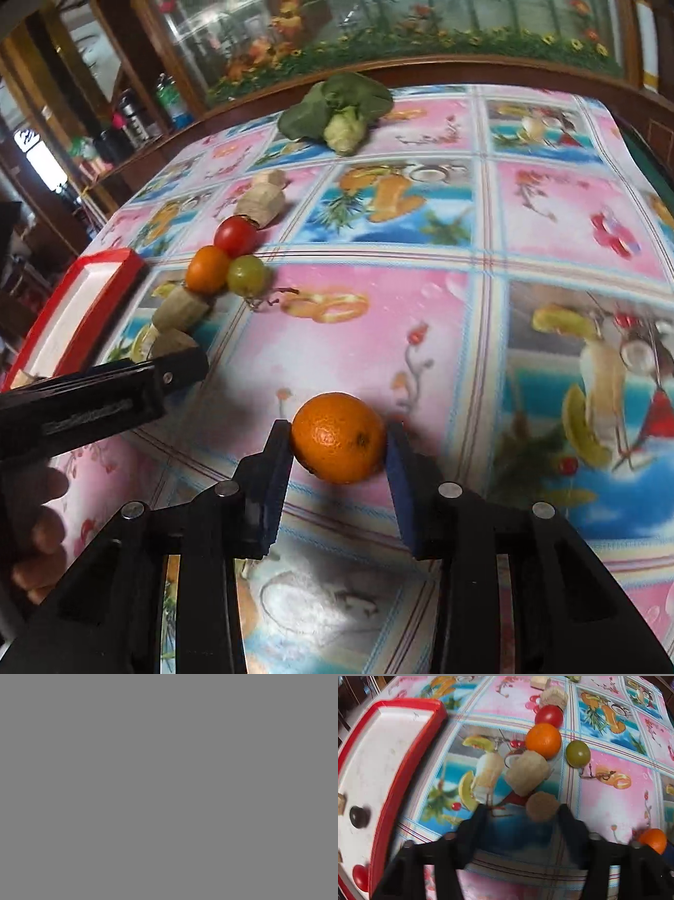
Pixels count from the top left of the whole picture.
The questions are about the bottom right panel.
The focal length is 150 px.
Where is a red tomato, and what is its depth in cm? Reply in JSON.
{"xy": [549, 716], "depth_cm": 14.4}
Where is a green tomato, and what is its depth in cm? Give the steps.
Pixel: (578, 753)
Opposite edges: (578, 740), (578, 768)
Size in pixels = 768 - 740 = 28 px
Real size ≈ 2.6 cm
Distance = focal length · real size / size in pixels = 150 · 2.6 / 28 = 13.9 cm
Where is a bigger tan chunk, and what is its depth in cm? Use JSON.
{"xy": [527, 773], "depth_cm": 11.5}
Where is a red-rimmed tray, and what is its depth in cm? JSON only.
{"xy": [402, 770], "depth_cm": 10.1}
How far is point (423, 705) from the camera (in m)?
0.152
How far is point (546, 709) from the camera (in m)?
0.147
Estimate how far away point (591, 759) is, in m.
0.153
